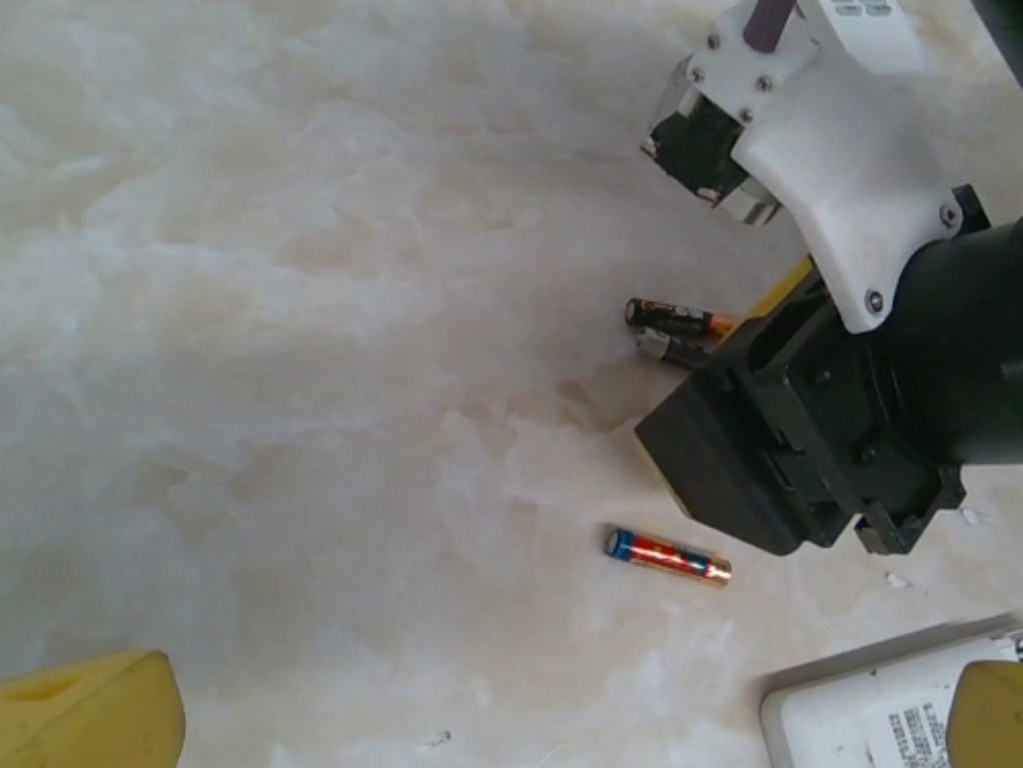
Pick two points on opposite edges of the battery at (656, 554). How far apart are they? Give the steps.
True size ≈ 4.4 cm
Edges: (606, 540), (729, 576)
Apparent size = √((729 - 606)² + (576 - 540)²) = 128 px
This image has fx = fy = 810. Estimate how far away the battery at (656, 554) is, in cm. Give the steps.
Depth = focal length · true size / apparent size = 810 · 4.4 / 128 = 27.8 cm
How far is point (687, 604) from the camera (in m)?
0.270
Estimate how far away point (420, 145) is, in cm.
30.1
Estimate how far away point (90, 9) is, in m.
0.276
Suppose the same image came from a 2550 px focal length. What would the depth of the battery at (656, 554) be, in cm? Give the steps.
Depth = focal length · true size / apparent size = 2550 · 4.4 / 128 = 87.7 cm
